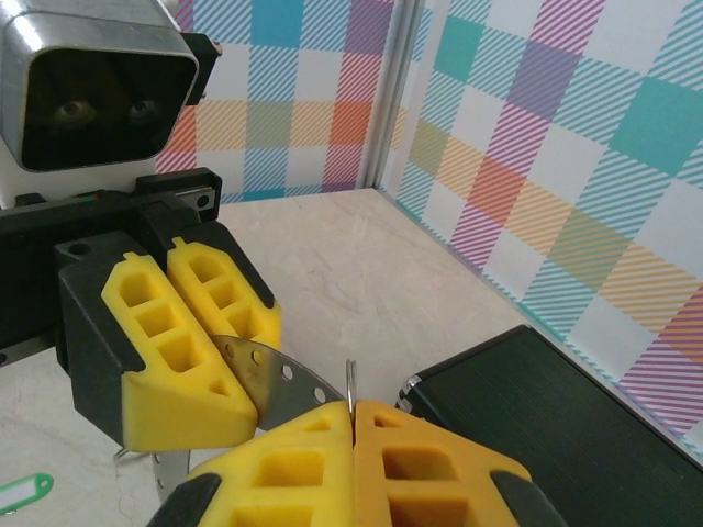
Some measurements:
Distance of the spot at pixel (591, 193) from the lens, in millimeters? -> 575mm from the camera.
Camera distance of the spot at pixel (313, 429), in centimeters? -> That's 8.0cm.
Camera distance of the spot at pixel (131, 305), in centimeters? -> Looks like 13.0cm.
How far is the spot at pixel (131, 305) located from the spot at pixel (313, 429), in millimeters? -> Somewhere around 79mm.
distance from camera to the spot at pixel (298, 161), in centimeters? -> Its depth is about 85.8cm.
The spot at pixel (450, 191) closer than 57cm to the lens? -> no
